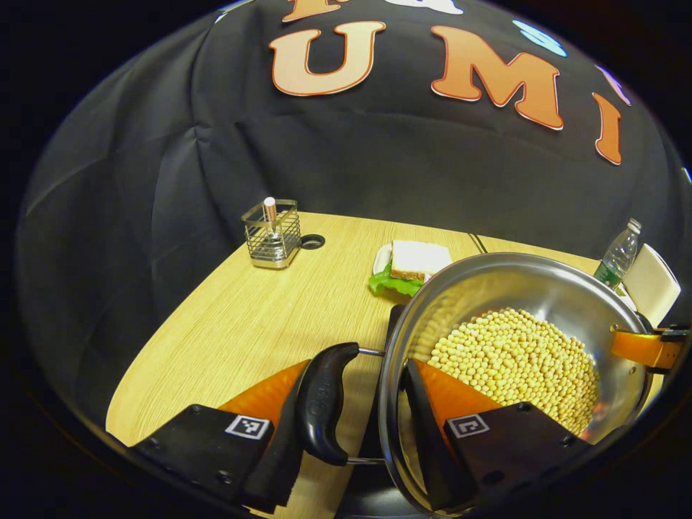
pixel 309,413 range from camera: 0.080 m.
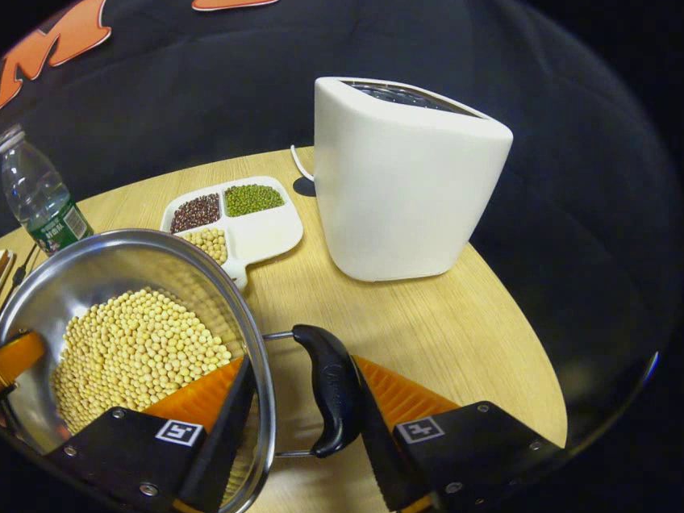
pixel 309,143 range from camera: 0.432 m.
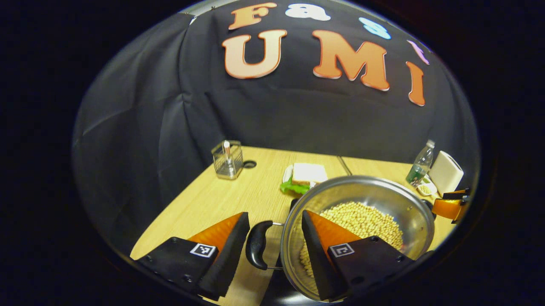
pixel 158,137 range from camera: 0.459 m.
